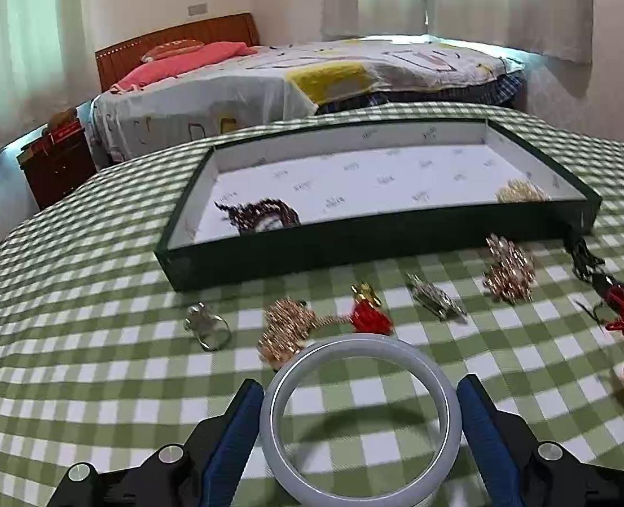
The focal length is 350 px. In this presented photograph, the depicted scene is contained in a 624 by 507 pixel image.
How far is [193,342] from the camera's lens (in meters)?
0.191

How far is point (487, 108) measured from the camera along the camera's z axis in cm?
59.9

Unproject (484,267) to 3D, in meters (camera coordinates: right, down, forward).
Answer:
(0.112, 0.007, 0.207)

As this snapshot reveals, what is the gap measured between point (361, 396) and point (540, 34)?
1.862 meters

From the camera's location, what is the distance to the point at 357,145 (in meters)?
0.384

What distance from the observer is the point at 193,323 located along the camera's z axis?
0.624ft

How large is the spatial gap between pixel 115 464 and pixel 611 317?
297mm

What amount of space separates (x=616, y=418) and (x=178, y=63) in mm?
2390

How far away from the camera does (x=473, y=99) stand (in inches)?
44.82

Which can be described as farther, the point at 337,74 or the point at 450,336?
the point at 337,74

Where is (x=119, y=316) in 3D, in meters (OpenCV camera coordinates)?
(-0.140, 0.040, 0.219)

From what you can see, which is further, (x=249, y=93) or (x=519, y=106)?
(x=519, y=106)

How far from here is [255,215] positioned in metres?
0.277

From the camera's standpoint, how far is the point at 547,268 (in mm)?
198

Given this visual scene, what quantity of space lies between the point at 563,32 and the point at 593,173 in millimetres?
1449

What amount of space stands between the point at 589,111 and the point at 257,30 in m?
2.594

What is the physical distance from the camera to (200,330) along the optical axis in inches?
7.62

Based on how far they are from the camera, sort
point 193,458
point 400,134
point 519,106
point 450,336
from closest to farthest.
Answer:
point 193,458 → point 450,336 → point 400,134 → point 519,106

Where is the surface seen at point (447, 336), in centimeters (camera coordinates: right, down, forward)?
(7.1, 4.3, 16.7)

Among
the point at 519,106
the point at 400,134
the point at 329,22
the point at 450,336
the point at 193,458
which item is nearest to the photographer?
the point at 193,458

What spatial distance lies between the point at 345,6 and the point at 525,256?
228.0 centimetres

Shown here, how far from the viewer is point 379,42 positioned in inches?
65.50
